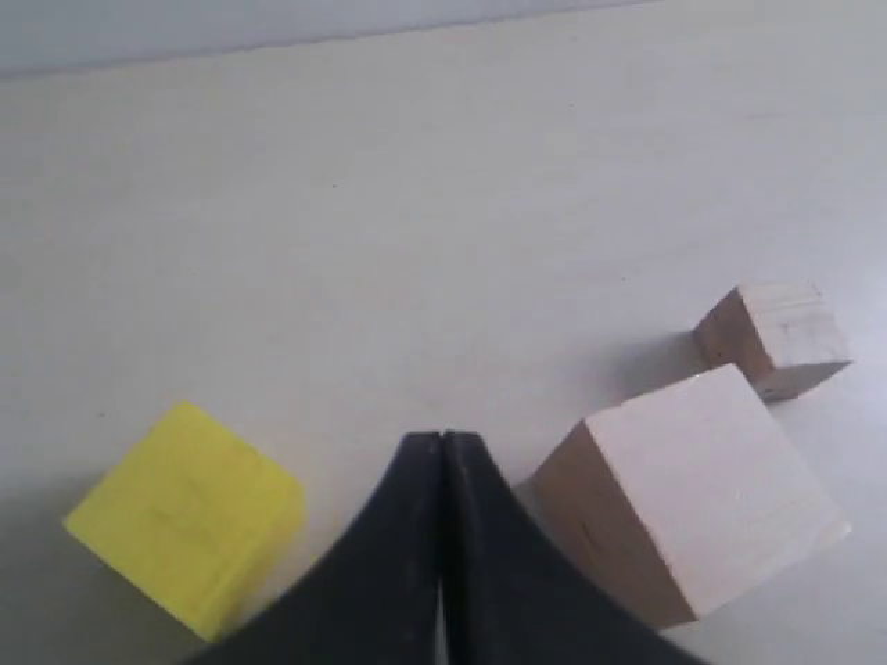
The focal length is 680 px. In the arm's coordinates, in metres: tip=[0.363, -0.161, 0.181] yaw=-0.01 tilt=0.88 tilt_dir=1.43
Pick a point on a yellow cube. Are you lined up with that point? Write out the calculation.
Yellow cube: pixel (196, 513)
Spot straight below the gripper: (370, 605)
Gap right in the picture ≈ -0.068 m
Gap up in the picture ≈ 0.024 m
Picture right, in the arm's axes = (cos(yaw), sin(yaw)) = (cos(-0.01), sin(-0.01)) = (1.000, -0.010)
Picture up, in the arm's axes = (-sin(yaw), cos(yaw)) = (0.010, 1.000)
Move = gap right × picture right + gap up × picture up = -0.068 × (1.000, -0.010) + 0.024 × (0.010, 1.000) = (-0.068, 0.025) m
Goal = tip + move = (0.363, -0.161) + (-0.068, 0.025) = (0.295, -0.136) m
Length of the move = √((-0.068)² + 0.025²) = 0.072 m
Lined up (within 0.02 m)? 0.072 ≥ 0.02, so no
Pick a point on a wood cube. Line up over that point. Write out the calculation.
Wood cube: pixel (679, 498)
Spot straight below the gripper: (370, 605)
Gap right in the picture ≈ 0.110 m
Gap up in the picture ≈ 0.033 m
Picture right, in the arm's axes = (cos(yaw), sin(yaw)) = (cos(-0.01), sin(-0.01)) = (1.000, -0.010)
Picture up, in the arm's axes = (-sin(yaw), cos(yaw)) = (0.010, 1.000)
Move = gap right × picture right + gap up × picture up = 0.110 × (1.000, -0.010) + 0.033 × (0.010, 1.000) = (0.110, 0.032) m
Goal = tip + move = (0.363, -0.161) + (0.110, 0.032) = (0.473, -0.129) m
Length of the move = √(0.110² + 0.032²) = 0.115 m
Already lined up (within 0.02 m)? 0.115 ≥ 0.02, so no
